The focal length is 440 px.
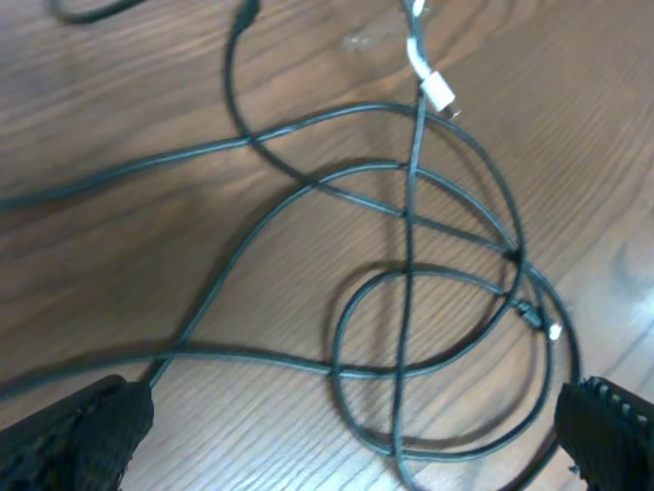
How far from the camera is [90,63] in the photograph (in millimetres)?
234

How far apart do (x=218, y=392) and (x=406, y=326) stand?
101mm

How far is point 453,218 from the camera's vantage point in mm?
272

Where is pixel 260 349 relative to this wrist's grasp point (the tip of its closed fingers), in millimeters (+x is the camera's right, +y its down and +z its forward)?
(-37, 17, 122)

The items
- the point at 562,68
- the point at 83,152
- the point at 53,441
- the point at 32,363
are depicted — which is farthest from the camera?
the point at 562,68

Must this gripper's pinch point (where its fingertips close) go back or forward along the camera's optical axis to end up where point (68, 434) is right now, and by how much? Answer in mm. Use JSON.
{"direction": "back", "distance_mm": 22}

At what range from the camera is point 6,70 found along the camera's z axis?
221 millimetres

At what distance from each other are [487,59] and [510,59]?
0.075 feet

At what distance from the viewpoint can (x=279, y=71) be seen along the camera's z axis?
0.27 m

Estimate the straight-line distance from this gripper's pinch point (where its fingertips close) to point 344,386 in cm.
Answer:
13.4

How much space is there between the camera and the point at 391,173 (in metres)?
0.27

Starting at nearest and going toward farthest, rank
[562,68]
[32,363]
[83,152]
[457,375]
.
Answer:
[32,363] → [83,152] → [457,375] → [562,68]

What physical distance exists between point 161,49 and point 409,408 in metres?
0.23

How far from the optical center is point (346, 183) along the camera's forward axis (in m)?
0.26

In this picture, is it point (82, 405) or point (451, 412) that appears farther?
point (451, 412)

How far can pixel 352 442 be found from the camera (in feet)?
0.71

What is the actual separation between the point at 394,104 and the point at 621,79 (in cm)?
23.6

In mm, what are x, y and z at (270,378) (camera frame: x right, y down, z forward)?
(-27, 64, 215)

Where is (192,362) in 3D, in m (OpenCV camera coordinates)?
(-0.061, 0.054, 0.208)

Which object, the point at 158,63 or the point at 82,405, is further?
the point at 158,63

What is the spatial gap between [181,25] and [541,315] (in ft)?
0.90

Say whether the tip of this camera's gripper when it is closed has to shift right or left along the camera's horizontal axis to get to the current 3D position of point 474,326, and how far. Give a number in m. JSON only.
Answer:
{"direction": "right", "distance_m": 0.081}

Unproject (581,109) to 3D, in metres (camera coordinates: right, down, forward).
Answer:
(0.203, -0.108, 0.337)

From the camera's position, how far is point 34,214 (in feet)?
0.68

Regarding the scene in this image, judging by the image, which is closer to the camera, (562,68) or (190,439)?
(190,439)

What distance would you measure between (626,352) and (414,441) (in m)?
0.17

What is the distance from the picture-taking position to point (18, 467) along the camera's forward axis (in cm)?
6.4
